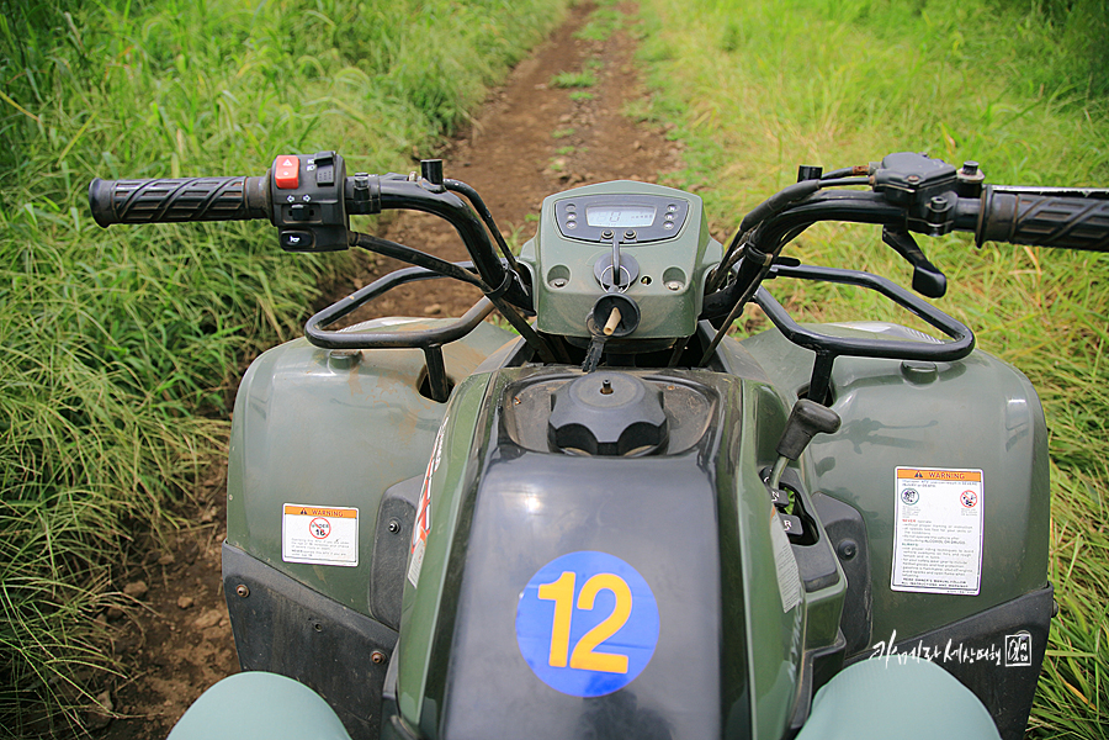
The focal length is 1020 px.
the black handlebar grip at [179, 200] width ... 1.2 in.
the handlebar switch housing at [311, 202] width ... 2.1 in.
real length of the black handlebar grip at [179, 200] ... 5.2 in.
